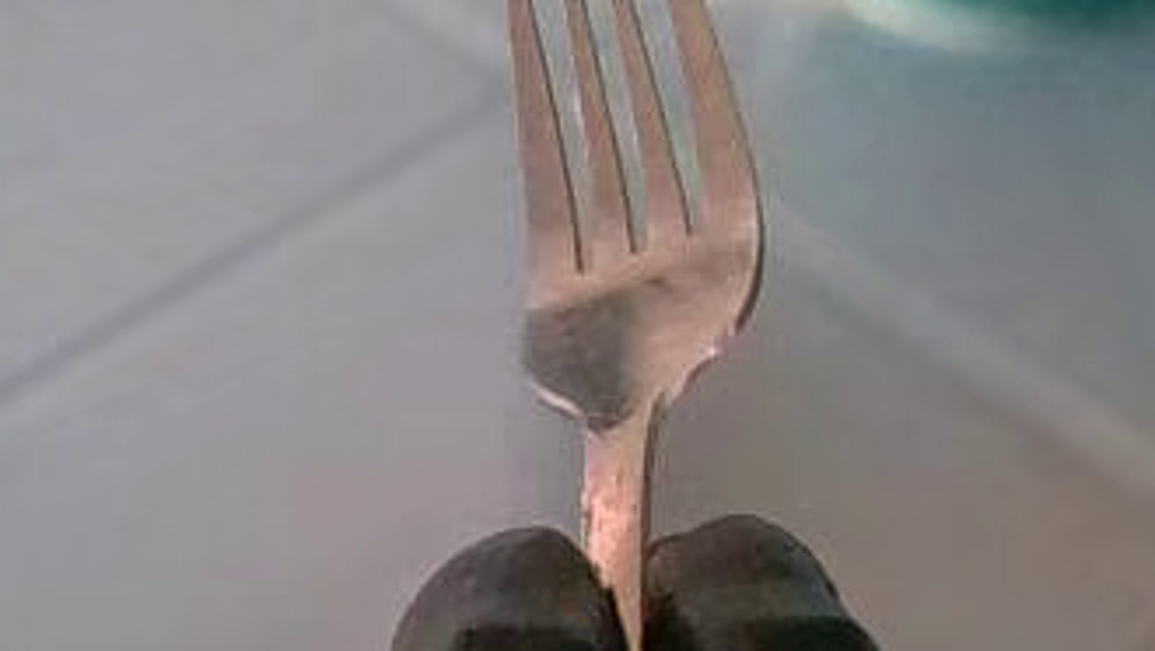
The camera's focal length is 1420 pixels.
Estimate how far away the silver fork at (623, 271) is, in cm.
14.0
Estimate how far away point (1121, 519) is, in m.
0.127
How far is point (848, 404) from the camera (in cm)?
13.7
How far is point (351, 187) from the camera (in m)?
0.173
